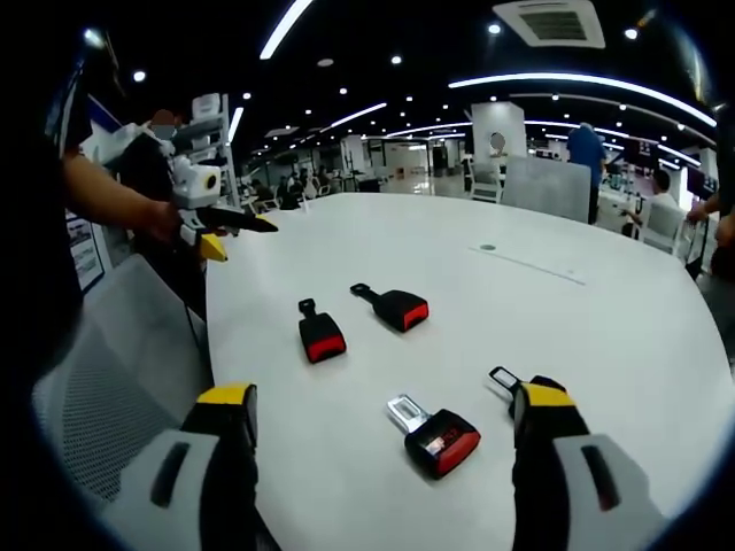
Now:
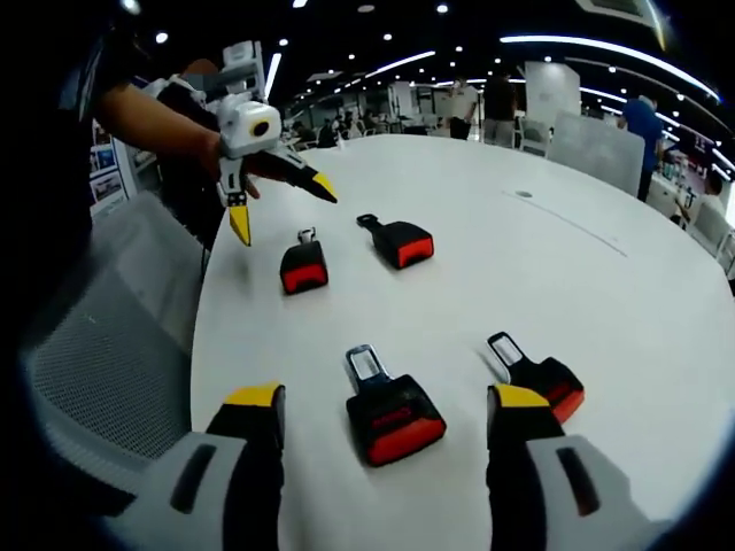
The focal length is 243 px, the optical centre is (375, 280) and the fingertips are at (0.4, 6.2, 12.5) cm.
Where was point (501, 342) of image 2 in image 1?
[499, 374]
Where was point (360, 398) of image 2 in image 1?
[413, 434]
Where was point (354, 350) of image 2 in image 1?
[392, 400]
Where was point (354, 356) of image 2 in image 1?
[393, 404]
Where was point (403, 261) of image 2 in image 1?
[407, 325]
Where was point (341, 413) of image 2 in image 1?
[400, 450]
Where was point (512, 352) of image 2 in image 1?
[509, 379]
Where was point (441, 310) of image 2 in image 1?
[447, 360]
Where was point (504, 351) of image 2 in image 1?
[504, 380]
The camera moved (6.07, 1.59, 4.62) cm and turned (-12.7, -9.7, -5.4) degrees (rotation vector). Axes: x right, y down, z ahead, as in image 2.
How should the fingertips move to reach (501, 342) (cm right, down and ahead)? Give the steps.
In image 1: (499, 374)
Lens distortion: too large to triangulate
Estimated depth: about 15.7 cm
Right of the camera: about 9.2 cm
Down from the camera: about 4.5 cm
From the fingertips = (right, down, depth) - fingertips = (9.2, 4.5, 15.7) - (0.4, 6.2, 12.5) = (8.8, -1.7, 3.2) cm
Between the fingers? no
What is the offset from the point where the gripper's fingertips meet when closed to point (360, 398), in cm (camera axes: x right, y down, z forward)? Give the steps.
In image 1: (413, 434)
Lens distortion: too large to triangulate
Estimated depth: about 13.1 cm
Right of the camera: about -0.9 cm
Down from the camera: about 7.0 cm
From the fingertips = (right, down, depth) - fingertips = (-0.9, 7.0, 13.1) - (0.4, 6.2, 12.5) = (-1.3, 0.8, 0.6) cm
Between the fingers? maybe
